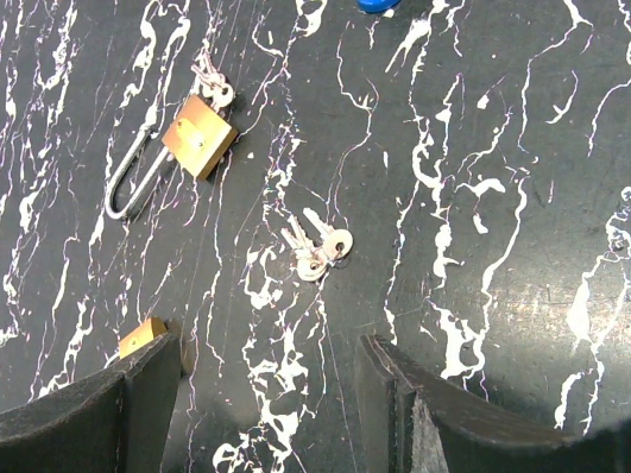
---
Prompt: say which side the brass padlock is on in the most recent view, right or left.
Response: Left

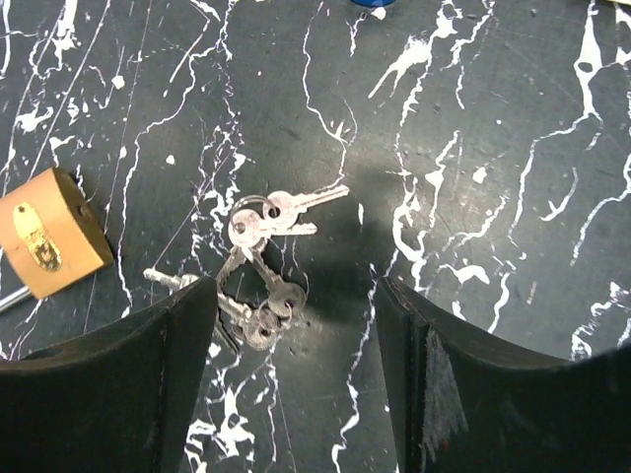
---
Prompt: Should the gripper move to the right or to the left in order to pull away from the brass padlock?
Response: Right

